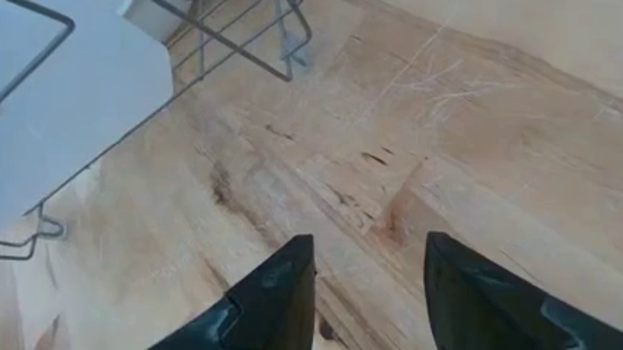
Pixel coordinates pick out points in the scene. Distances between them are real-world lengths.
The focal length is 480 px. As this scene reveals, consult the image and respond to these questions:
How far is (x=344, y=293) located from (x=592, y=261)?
9.1 centimetres

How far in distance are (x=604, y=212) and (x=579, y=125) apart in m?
0.031

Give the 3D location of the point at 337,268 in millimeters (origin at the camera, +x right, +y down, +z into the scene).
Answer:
(11, 39, 198)

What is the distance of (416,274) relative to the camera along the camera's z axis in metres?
0.174

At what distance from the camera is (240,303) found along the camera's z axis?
6.9 cm

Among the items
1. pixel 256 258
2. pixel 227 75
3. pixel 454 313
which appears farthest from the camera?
pixel 227 75

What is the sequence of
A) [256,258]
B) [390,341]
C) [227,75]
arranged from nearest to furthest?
[390,341]
[256,258]
[227,75]

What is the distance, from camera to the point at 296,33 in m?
0.279

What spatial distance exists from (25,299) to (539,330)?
406 millimetres

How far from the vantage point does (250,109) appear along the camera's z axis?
279 millimetres

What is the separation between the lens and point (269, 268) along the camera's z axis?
0.082 metres

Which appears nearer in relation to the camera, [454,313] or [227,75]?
[454,313]

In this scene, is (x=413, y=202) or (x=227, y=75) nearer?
(x=413, y=202)

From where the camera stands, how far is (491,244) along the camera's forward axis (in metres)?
0.160

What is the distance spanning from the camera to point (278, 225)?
0.228 m

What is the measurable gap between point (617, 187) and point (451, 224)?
0.055 m

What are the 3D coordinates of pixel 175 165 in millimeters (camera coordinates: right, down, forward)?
(-87, -6, 308)

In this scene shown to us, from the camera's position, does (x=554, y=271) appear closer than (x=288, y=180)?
Yes

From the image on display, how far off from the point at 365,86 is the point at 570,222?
11.3 cm

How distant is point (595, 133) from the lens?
15.2cm

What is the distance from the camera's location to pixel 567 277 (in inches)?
5.57

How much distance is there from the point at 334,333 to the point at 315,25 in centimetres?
16.9

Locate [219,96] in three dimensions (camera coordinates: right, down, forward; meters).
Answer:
(-0.058, -0.050, 0.305)
